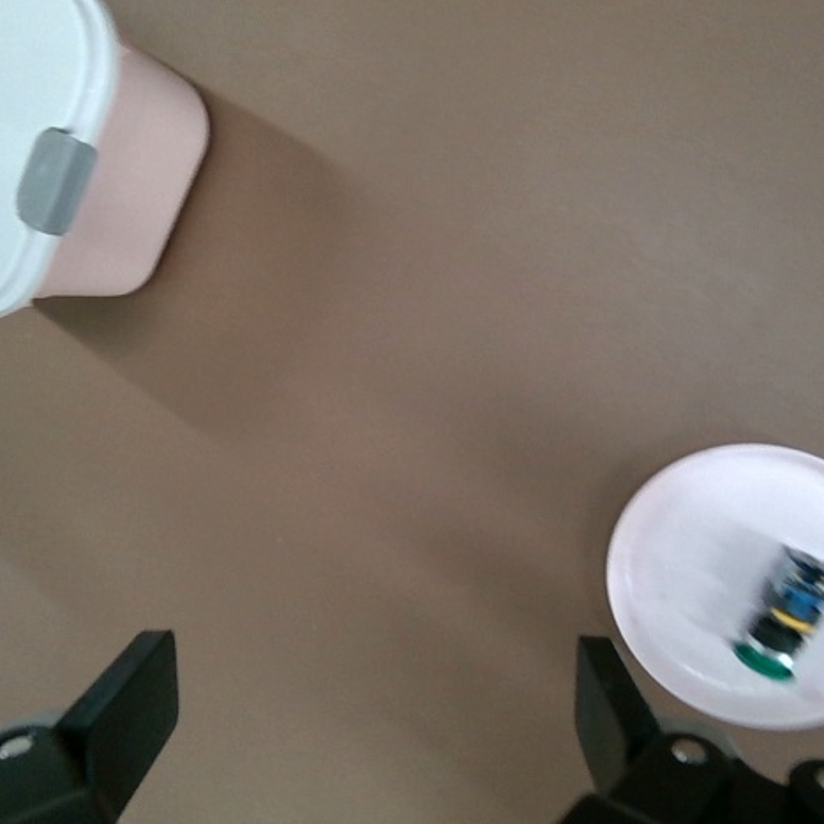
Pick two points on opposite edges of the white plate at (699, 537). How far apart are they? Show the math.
True size ≈ 18.7 cm
Opposite edges: (765, 445), (765, 727)
Size in the image = 727 - 445 = 282 px
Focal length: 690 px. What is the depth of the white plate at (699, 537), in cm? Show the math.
Distance from the camera = focal length × true size / size in the image = 690 × 18.7 / 282 = 45.8 cm
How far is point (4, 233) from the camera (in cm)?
46.6
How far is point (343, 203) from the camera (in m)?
0.542
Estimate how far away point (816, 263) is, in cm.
43.2
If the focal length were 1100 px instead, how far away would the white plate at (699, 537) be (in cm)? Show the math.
Distance from the camera = focal length × true size / size in the image = 1100 × 18.7 / 282 = 72.9 cm
